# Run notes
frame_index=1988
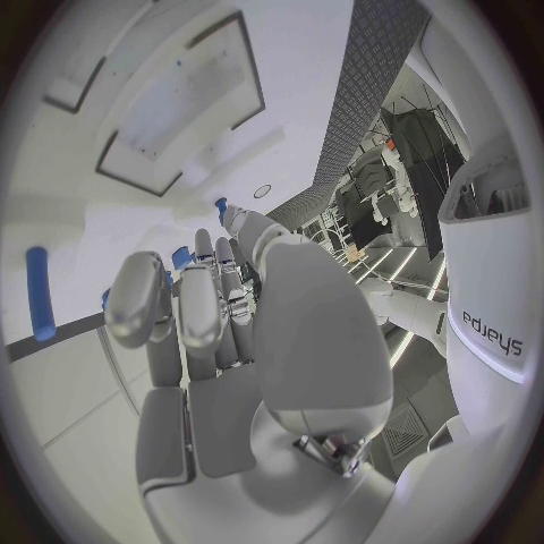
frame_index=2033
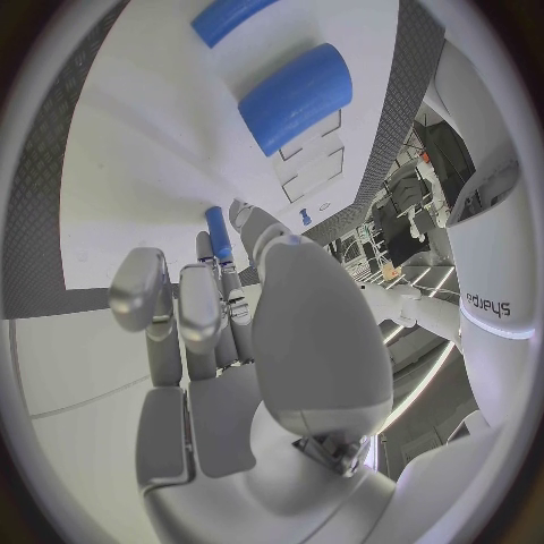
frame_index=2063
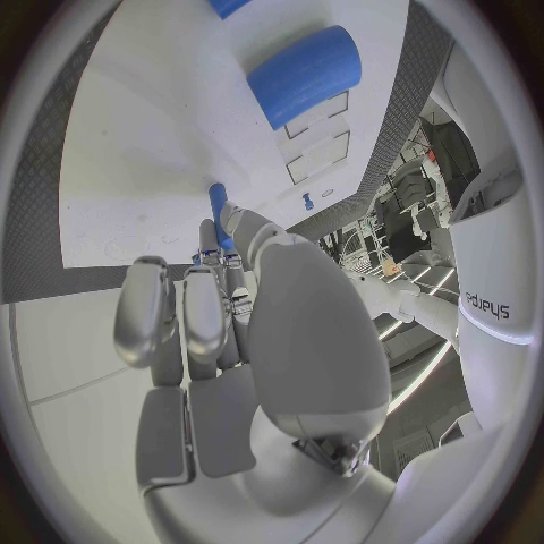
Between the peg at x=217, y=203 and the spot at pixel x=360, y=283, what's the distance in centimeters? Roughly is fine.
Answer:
Roughly 40 cm.
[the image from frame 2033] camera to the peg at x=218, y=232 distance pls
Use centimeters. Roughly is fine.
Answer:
Roughly 13 cm.
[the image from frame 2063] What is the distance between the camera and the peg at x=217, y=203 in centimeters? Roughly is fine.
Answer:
Roughly 12 cm.
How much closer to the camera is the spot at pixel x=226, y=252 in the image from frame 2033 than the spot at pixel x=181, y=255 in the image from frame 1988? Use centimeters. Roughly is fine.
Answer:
4 cm.
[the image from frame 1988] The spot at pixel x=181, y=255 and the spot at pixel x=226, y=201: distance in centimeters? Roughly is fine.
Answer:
Roughly 8 cm.
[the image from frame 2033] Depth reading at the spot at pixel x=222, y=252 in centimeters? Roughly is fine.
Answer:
Roughly 13 cm.
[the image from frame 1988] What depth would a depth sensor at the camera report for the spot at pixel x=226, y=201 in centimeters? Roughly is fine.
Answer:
Roughly 14 cm.
